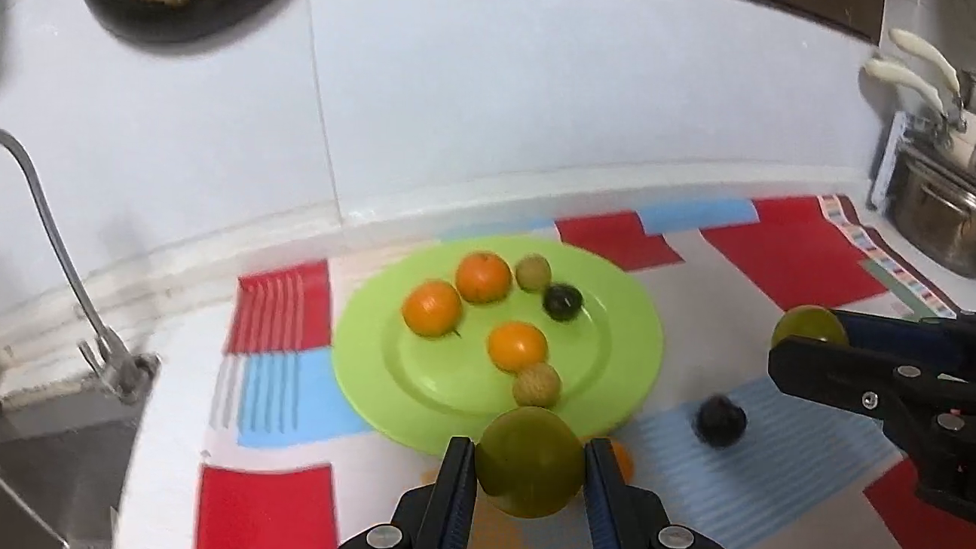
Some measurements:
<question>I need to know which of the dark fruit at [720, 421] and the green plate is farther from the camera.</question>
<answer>The green plate</answer>
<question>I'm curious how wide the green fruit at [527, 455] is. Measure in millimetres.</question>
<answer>Roughly 28 mm</answer>
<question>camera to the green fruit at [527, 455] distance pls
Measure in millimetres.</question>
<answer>Roughly 109 mm</answer>
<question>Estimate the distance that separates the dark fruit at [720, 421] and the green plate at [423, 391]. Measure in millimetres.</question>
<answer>Roughly 173 mm</answer>
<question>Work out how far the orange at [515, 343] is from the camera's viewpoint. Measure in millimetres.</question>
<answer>Roughly 271 mm</answer>
